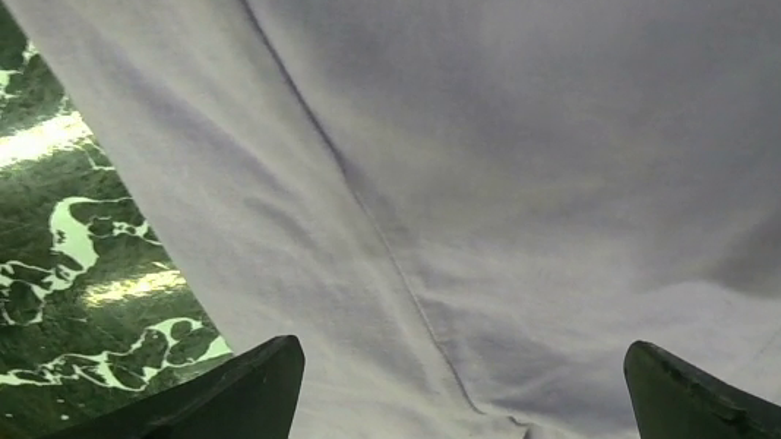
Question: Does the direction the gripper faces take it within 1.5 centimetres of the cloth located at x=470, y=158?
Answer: No.

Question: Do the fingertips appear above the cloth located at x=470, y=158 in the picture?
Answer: No.

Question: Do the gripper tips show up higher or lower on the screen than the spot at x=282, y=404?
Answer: Higher.

